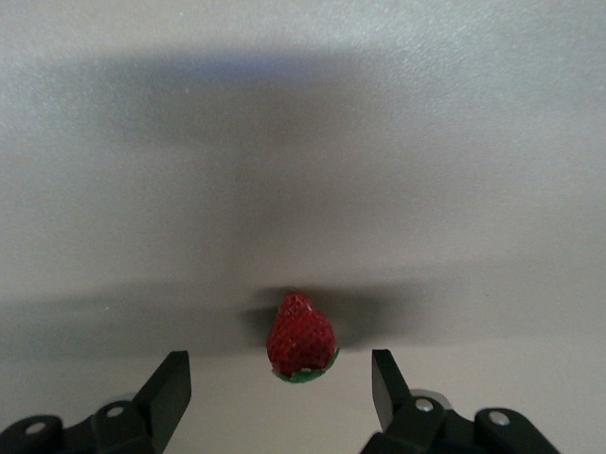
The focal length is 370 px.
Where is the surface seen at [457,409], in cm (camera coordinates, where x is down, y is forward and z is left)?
(9.7, 19.4, -8.2)

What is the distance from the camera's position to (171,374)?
0.133 meters

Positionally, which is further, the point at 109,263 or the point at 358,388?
the point at 358,388

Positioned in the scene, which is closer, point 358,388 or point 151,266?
point 151,266

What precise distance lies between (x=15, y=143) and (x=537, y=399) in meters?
0.272

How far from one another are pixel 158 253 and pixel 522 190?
156 millimetres

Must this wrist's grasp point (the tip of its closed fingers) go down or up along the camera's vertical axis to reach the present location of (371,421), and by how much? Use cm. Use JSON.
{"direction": "down", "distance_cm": 4.6}

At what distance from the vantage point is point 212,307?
0.568 feet

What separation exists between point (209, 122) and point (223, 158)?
1.5cm

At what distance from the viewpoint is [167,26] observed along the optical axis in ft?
0.419

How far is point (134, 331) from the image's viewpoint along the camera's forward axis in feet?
0.590

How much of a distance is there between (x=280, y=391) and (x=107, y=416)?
0.338 ft

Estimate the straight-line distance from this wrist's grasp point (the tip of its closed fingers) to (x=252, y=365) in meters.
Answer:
0.030

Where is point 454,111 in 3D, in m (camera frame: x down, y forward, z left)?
(-0.044, 0.136, -0.056)

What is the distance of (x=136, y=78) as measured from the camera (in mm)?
135

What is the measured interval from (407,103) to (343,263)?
0.071 m

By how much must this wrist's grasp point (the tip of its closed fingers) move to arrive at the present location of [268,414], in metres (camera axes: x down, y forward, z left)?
(0.042, 0.036, 0.009)

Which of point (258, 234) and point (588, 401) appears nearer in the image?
point (258, 234)

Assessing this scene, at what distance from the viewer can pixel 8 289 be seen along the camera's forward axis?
17.2 cm

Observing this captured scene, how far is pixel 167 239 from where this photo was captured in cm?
16.0

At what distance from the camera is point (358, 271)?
164 mm

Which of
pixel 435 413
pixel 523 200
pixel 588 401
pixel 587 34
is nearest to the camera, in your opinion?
pixel 435 413

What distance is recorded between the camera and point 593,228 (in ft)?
0.501

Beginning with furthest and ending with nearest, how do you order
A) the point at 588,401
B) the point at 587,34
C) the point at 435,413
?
1. the point at 588,401
2. the point at 587,34
3. the point at 435,413

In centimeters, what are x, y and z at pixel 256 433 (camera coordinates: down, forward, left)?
(11.6, 20.6, 2.8)

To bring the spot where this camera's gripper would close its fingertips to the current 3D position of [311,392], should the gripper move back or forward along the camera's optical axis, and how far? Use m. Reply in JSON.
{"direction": "forward", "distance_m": 0.029}

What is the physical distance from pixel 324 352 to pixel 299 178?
0.073 m
